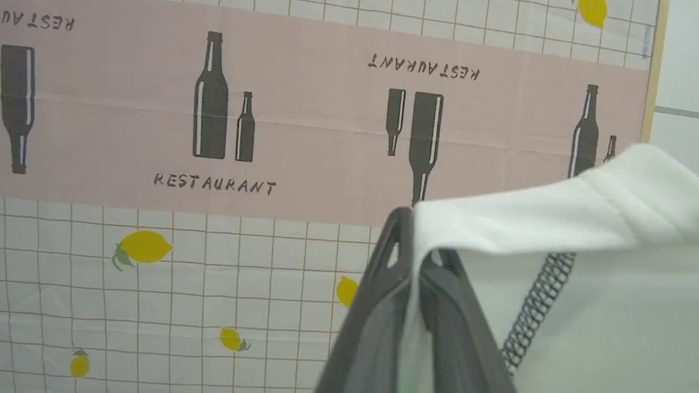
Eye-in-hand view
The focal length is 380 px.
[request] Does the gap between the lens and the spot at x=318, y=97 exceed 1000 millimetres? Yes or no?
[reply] no
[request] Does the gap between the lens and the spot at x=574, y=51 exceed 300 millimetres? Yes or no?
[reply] yes
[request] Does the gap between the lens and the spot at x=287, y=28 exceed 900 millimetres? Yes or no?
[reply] no
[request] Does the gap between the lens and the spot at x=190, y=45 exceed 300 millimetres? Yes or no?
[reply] yes
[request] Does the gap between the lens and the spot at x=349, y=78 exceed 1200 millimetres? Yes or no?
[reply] no
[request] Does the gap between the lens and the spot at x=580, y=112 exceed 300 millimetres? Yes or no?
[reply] yes
